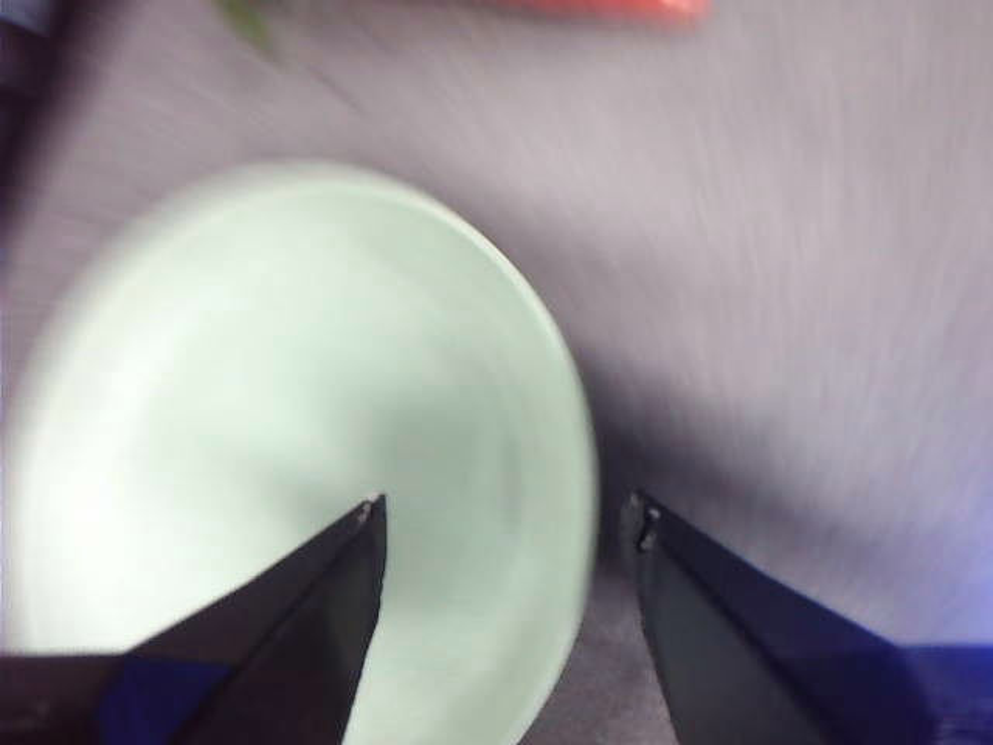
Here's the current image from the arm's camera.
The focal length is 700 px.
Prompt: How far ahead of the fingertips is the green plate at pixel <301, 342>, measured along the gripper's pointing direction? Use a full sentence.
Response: Along the tool axis, the green plate at pixel <301, 342> sits beyond the tool tip by 107 millimeters.

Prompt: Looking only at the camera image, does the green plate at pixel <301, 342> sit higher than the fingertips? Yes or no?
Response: Yes.

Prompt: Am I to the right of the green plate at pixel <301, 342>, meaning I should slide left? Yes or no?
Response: Yes

